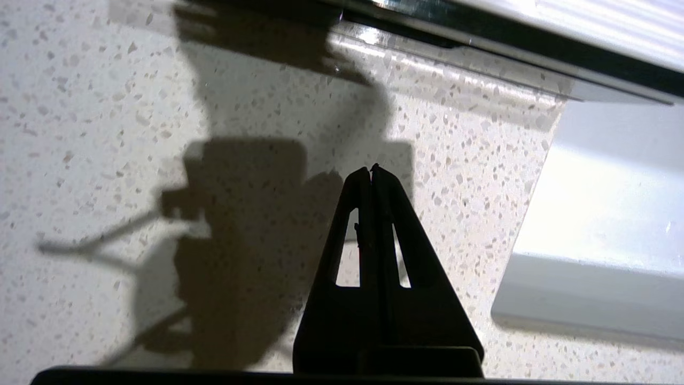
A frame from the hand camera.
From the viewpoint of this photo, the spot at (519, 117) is 19 cm away.
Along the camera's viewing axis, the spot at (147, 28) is 16 cm out.
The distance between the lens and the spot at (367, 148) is 18 cm.
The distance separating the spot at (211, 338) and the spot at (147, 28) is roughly 17 cm.
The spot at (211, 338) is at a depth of 20 cm.
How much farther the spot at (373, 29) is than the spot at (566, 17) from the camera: 5 cm.
